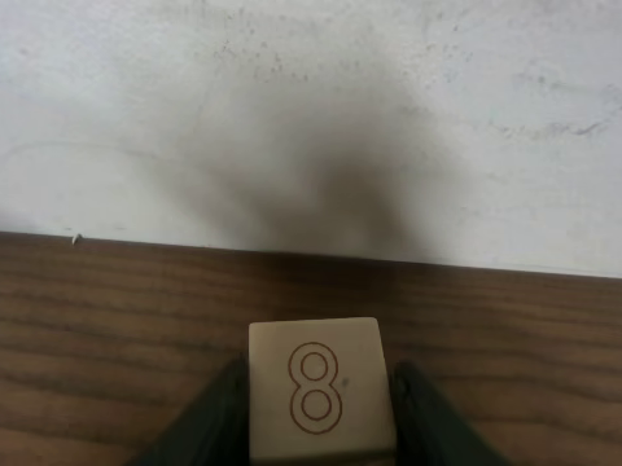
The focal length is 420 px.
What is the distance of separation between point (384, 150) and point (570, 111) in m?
0.044

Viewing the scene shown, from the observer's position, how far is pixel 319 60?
9.1 cm

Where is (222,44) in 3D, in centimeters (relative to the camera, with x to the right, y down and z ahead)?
(-1.9, -4.0, 8.9)

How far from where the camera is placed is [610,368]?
0.132 metres

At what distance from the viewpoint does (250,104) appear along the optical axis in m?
0.100

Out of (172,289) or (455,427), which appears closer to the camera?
(455,427)

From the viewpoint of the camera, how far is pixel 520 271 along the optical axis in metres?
0.151

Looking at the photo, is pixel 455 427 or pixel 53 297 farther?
pixel 53 297

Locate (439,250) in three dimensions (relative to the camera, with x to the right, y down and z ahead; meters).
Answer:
(0.044, 0.006, 0.143)

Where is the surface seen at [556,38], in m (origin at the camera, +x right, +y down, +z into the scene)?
(0.050, -0.040, 0.084)

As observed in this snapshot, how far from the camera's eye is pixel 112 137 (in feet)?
0.359

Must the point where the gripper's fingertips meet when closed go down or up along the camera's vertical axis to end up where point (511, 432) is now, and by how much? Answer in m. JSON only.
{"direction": "down", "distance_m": 0.023}

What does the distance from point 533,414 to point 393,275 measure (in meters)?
0.059

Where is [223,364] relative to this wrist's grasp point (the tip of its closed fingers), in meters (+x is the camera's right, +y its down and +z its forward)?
(-0.026, 0.004, 0.027)

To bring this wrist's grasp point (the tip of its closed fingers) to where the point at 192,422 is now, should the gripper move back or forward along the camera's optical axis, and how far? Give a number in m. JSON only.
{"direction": "back", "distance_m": 0.030}

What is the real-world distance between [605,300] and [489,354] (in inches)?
2.09

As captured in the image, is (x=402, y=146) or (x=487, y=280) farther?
(x=487, y=280)

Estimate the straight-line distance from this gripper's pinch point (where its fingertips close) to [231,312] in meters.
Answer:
0.046

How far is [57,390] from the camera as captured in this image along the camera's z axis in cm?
11.5

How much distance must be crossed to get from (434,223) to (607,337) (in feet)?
0.237

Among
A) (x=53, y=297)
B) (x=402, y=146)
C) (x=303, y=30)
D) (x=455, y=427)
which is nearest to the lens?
(x=455, y=427)

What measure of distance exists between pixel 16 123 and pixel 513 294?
6.23 inches

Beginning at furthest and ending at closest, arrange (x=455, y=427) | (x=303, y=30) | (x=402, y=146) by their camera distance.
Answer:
(x=402, y=146) → (x=303, y=30) → (x=455, y=427)

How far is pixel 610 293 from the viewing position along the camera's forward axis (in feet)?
0.487

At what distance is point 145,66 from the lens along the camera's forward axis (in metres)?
0.093

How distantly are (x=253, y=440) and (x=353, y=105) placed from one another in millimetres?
76

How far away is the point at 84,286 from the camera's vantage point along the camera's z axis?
5.28 inches
